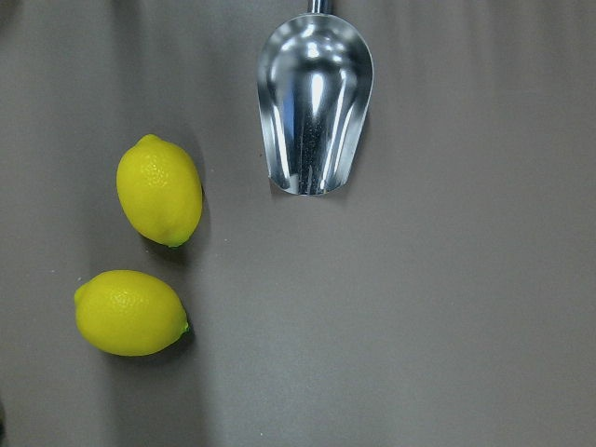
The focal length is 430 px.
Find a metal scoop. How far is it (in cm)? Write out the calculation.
Pixel: (315, 60)
Edge pixels: (259, 97), (369, 97)
Size in pixels = 369 - 259 = 110 px
Actual size ≈ 9.3 cm
Distance from the camera = focal length · actual size / size in pixels = 430 · 9.3 / 110 = 36.4 cm
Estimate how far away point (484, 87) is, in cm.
39.9
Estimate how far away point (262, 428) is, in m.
0.400
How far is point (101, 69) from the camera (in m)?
0.384
